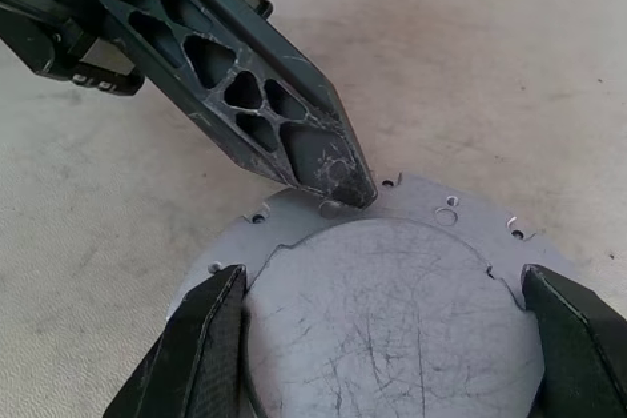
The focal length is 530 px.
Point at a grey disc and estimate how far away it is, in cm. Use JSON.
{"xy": [394, 362], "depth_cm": 9.3}
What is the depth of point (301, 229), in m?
0.116
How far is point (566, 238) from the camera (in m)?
0.144
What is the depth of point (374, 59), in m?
0.198
